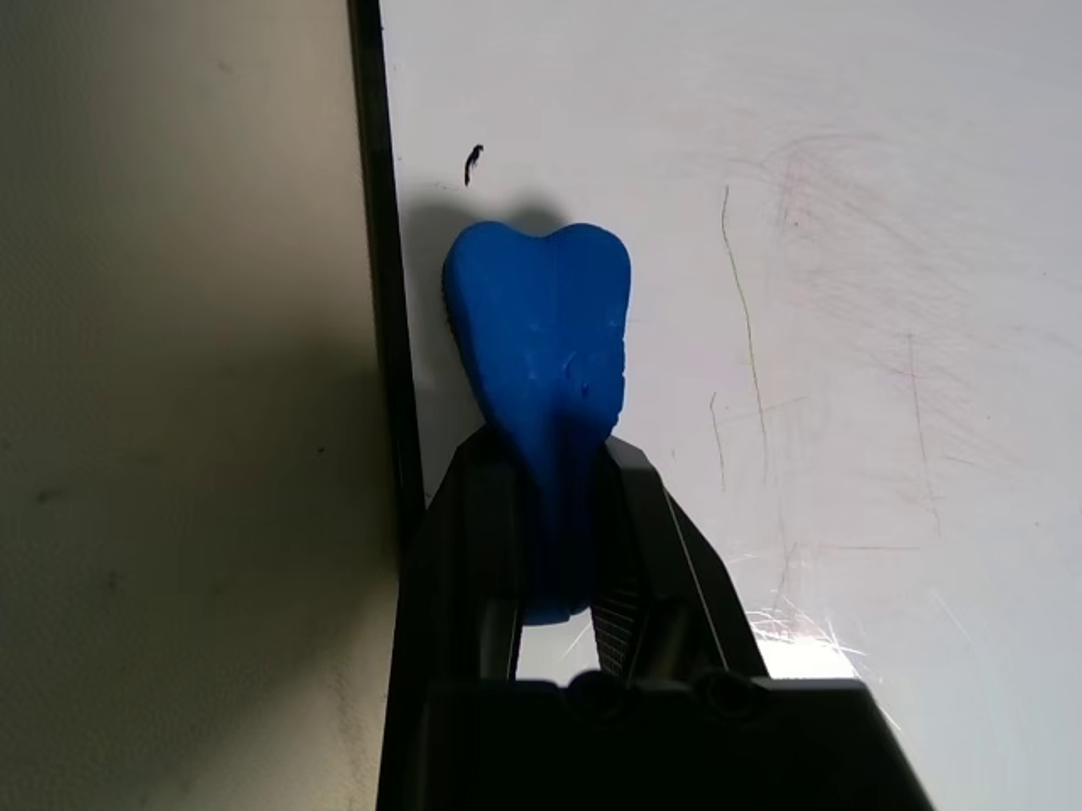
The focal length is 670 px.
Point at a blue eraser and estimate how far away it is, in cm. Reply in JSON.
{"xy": [535, 303], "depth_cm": 12.1}
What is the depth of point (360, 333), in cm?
13.5
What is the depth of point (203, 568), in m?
0.126
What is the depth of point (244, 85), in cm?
13.0
